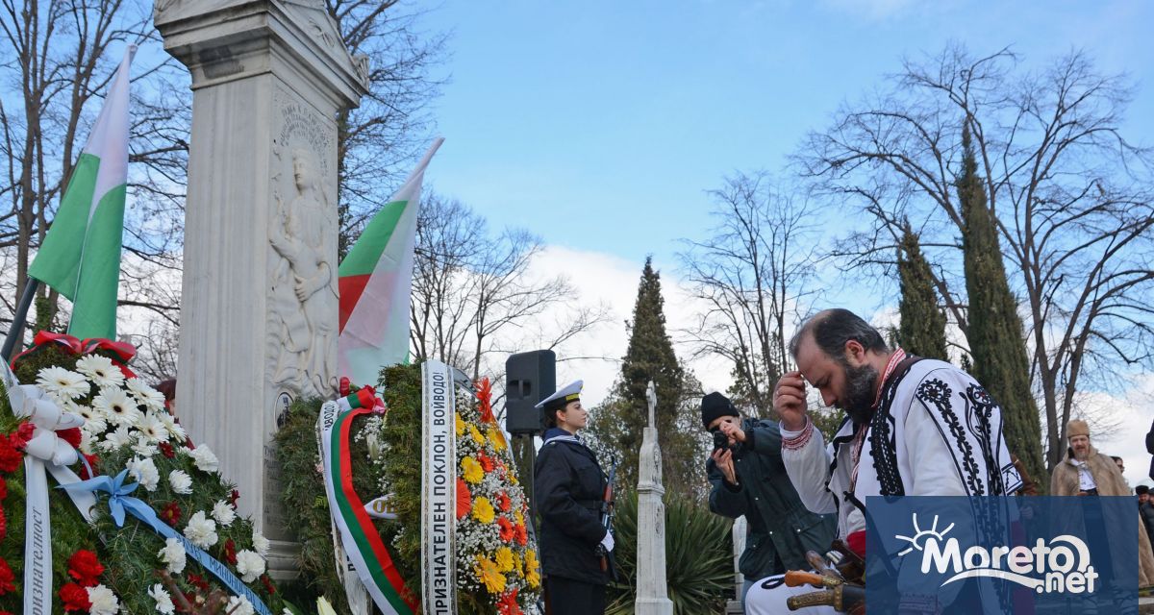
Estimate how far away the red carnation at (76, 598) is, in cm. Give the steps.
Edges: (58, 596), (89, 596)
Physical size ≈ 8.9 cm
Apparent size = 89 - 58 = 31 px
Focal length ≈ 970 px
Depth = focal length · physical size / apparent size = 970 · 8.9 / 31 = 278.5 cm
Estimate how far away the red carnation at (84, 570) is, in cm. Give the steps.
Edges: (85, 549), (85, 586)
Physical size ≈ 11.3 cm
Apparent size = 586 - 549 = 37 px
Depth = focal length · physical size / apparent size = 970 · 11.3 / 37 = 296.2 cm
